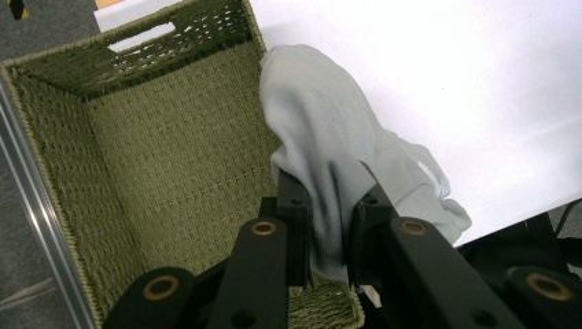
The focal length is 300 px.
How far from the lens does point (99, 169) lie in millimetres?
387

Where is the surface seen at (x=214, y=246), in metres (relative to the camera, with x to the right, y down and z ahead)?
(-0.105, 0.112, 0.411)

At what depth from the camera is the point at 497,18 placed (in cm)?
42.6

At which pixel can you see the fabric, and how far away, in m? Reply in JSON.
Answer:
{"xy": [330, 129], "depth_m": 0.094}

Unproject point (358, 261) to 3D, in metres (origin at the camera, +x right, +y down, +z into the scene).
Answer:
(0.019, 0.027, 0.084)

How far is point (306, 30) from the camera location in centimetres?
41.9

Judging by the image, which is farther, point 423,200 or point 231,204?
point 231,204

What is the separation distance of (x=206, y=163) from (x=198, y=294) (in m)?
0.363

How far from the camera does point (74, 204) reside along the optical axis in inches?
12.50

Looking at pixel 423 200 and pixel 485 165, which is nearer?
pixel 423 200

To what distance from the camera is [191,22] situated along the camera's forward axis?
337mm

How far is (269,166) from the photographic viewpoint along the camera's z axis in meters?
0.410

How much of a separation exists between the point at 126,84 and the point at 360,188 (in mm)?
417

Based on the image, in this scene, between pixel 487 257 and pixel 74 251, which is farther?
pixel 487 257

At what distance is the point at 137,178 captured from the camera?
0.408m

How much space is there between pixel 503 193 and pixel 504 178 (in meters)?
0.022

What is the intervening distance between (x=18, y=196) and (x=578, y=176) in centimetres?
149.9

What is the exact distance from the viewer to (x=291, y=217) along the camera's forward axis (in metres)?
0.082
